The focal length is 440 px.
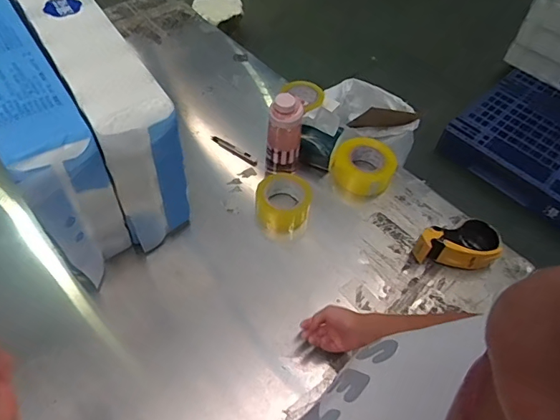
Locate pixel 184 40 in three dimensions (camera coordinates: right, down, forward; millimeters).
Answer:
(-285, -506, 1326)

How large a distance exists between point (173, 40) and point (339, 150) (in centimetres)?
65.7

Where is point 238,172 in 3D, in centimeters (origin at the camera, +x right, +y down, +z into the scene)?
(-9.5, -8.7, 102.6)

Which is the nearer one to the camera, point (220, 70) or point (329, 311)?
point (329, 311)

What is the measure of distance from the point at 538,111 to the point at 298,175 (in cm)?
185.7

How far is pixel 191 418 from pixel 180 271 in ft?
0.909

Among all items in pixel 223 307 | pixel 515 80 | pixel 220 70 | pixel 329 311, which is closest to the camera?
pixel 329 311

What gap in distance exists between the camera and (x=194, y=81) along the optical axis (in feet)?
4.077

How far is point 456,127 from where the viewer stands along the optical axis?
2.088m

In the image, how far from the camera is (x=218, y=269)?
0.902 metres

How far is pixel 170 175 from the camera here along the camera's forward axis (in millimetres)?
803

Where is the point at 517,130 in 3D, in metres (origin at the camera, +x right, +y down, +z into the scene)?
(1.144, -0.381, 2.139)

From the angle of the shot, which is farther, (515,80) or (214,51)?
(515,80)

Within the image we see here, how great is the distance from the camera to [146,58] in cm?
128.9

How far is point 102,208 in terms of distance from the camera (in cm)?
77.4

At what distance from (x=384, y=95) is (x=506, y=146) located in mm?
876

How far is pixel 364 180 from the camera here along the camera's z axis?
3.284ft

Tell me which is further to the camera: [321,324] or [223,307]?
[223,307]

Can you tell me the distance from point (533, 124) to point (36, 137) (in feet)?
7.432

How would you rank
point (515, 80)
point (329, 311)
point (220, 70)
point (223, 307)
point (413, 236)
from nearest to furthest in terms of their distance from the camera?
1. point (329, 311)
2. point (223, 307)
3. point (413, 236)
4. point (220, 70)
5. point (515, 80)

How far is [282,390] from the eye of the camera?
758mm

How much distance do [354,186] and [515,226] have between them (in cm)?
125.4

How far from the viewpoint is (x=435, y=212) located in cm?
100.1
